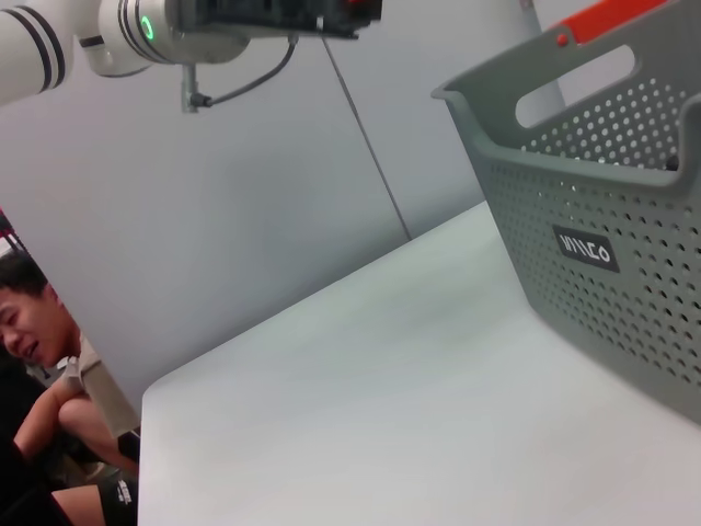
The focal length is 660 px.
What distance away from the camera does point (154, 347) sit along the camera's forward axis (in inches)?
31.04

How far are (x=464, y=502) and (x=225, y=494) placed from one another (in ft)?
0.66

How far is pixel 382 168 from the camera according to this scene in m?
0.83

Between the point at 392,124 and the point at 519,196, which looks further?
the point at 392,124

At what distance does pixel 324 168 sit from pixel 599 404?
1.555 ft

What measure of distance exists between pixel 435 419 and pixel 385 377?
0.288 feet

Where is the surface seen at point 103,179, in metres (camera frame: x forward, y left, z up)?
(0.729, 0.277, 0.093)

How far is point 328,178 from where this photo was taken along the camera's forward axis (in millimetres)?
807

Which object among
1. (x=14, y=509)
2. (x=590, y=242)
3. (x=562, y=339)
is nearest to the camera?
(x=590, y=242)

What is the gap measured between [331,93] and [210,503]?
1.573ft

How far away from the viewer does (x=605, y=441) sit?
39.3cm

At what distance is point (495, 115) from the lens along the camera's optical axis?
0.52 m

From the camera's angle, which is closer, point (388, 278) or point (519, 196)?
point (519, 196)

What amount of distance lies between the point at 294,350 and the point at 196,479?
0.580 ft

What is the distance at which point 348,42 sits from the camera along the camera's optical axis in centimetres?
77.3

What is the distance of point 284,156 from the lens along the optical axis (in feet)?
2.57

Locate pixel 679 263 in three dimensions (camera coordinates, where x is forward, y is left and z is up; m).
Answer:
(0.306, -0.147, 0.000)

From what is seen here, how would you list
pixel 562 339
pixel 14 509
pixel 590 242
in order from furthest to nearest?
pixel 14 509, pixel 562 339, pixel 590 242

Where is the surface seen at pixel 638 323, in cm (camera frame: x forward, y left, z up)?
(36.8, -15.5, -3.3)

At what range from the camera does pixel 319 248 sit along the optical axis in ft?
2.71

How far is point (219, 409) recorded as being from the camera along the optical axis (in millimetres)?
639

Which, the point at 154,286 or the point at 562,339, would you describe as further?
the point at 154,286

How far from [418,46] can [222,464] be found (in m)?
0.53
